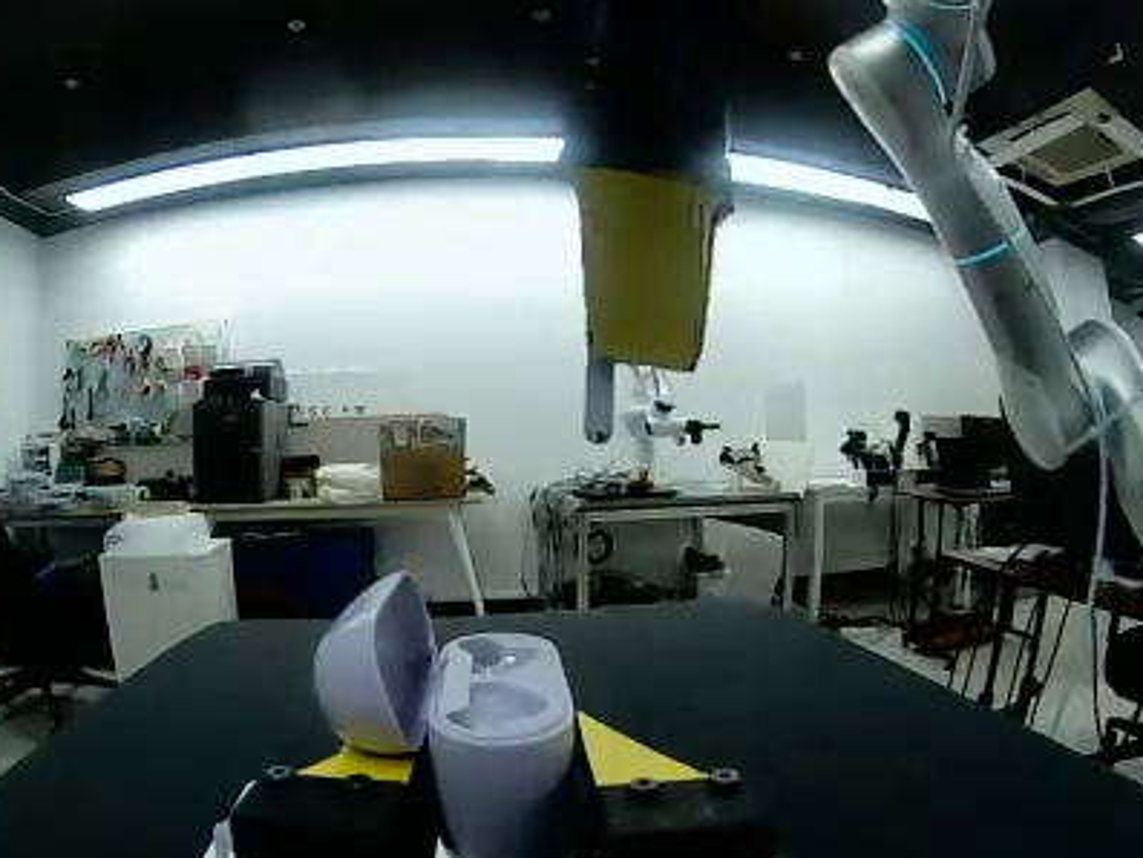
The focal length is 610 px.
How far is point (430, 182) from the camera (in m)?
3.05
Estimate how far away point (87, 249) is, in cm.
291.1
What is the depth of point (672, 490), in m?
2.35
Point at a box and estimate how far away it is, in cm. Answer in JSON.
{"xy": [421, 444], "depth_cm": 247.7}
